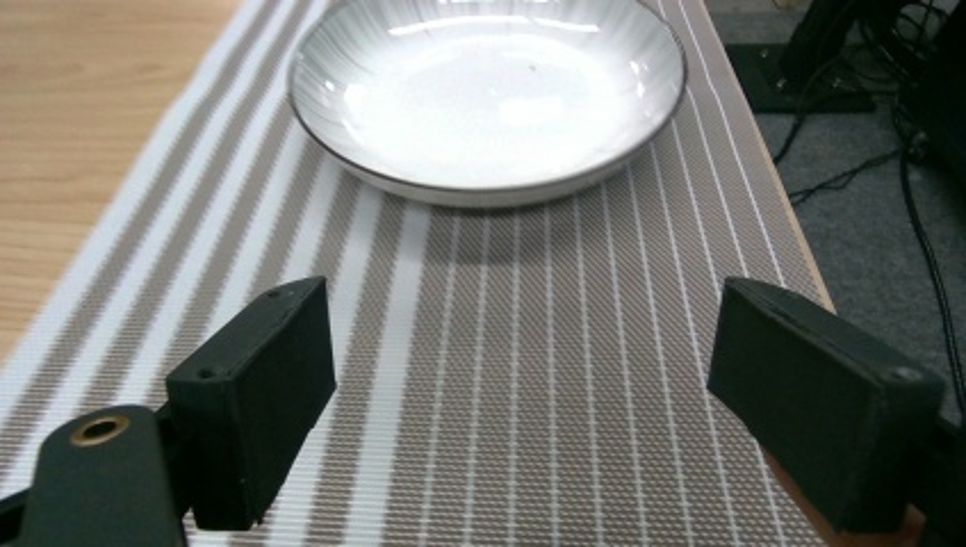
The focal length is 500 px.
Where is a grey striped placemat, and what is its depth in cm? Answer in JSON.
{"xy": [513, 331], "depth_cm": 18.2}
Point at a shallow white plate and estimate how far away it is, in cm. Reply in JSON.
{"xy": [488, 87], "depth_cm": 25.9}
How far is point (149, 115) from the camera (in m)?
0.267
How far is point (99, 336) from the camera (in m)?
0.188
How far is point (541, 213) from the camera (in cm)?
21.5
